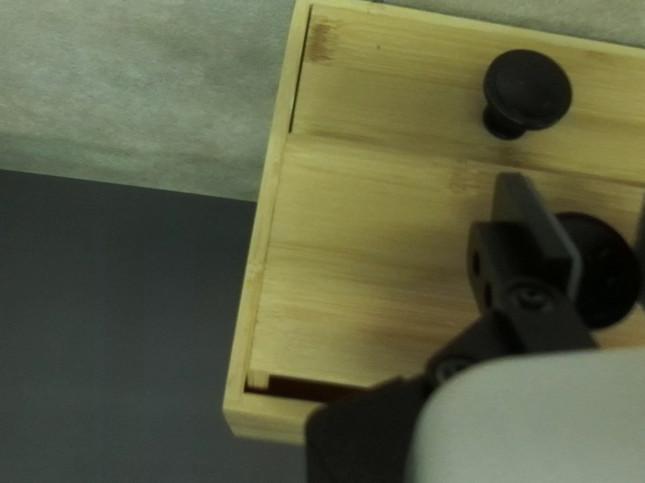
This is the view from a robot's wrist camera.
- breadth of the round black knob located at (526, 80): 2.8 centimeters
